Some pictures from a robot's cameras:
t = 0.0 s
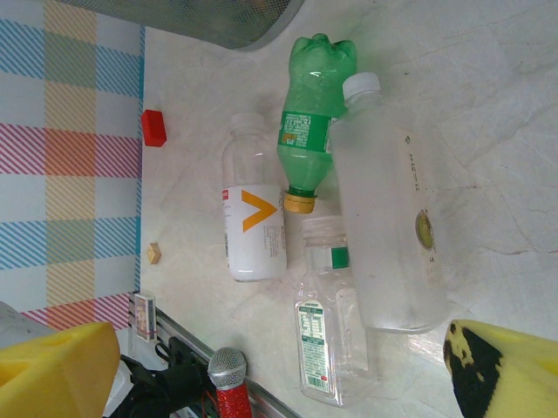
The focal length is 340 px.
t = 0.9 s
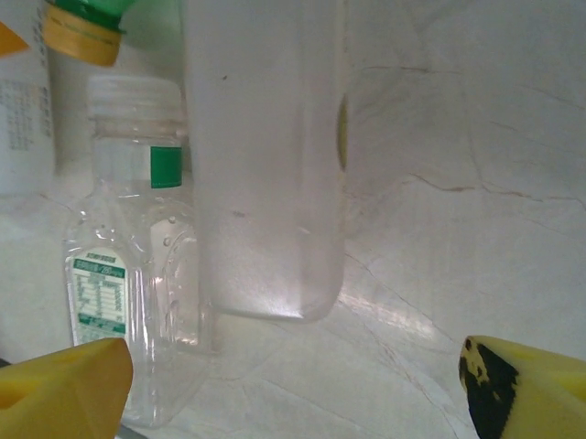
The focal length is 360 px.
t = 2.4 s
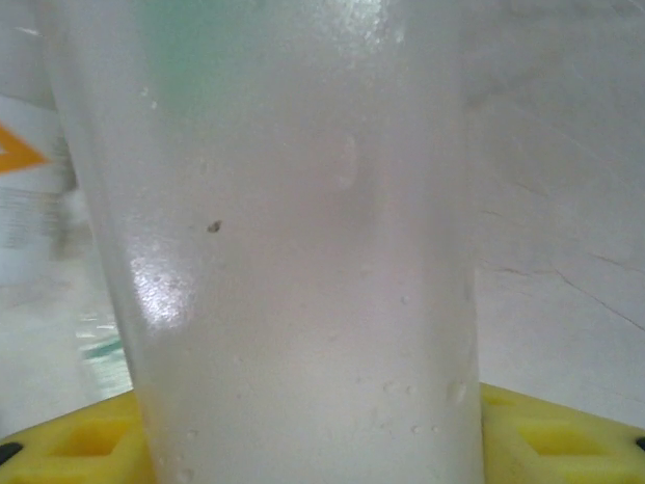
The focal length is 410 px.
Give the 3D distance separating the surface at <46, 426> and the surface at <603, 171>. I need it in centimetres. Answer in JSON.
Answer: {"value_cm": 22.3}
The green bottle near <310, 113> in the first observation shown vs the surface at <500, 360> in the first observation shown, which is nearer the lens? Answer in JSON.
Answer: {"value": "surface at <500, 360> in the first observation shown"}
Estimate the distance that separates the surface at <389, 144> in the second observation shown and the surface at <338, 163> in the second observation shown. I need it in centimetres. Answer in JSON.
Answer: {"value_cm": 4.5}
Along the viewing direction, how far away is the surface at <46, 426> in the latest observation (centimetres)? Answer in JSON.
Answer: {"value_cm": 6.8}
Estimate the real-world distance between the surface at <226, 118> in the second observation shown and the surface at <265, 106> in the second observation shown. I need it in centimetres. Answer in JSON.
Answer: {"value_cm": 1.5}
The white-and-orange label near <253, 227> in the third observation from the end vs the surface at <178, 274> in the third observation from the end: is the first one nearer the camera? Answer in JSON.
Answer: {"value": true}
